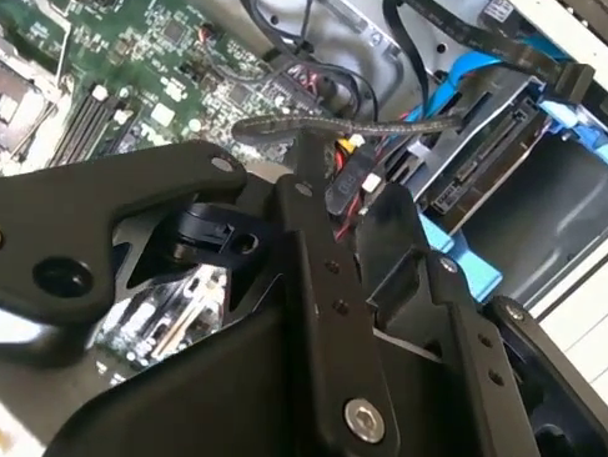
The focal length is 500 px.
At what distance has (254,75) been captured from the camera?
33.5cm

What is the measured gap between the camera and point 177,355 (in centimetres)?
7.4

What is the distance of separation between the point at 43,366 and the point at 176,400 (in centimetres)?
1.9

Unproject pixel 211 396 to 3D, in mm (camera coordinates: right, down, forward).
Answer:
(-12, 23, 69)

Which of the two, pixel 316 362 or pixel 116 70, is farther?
pixel 116 70

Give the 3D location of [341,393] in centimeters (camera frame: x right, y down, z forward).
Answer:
(0.5, 2.3, 6.9)

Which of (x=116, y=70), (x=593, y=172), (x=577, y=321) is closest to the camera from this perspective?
(x=593, y=172)

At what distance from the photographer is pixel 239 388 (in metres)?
0.072

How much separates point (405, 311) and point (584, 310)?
1.138 ft

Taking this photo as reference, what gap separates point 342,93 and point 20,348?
300 mm

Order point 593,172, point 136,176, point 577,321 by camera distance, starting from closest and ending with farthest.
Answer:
point 136,176 → point 593,172 → point 577,321

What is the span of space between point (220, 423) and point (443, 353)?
0.047 meters

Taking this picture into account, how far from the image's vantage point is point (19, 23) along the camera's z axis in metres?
0.344

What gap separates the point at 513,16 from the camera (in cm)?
18.9

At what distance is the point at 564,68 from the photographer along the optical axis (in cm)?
16.2

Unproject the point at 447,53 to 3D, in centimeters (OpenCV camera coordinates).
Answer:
(7.2, -8.8, 23.9)

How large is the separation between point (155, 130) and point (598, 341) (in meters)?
0.388

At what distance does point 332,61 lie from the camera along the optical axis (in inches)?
13.13

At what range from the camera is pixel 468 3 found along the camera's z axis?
226 millimetres

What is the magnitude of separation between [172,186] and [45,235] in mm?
27

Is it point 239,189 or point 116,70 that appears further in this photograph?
point 116,70

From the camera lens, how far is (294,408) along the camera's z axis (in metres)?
0.071

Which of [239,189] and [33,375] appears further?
[239,189]
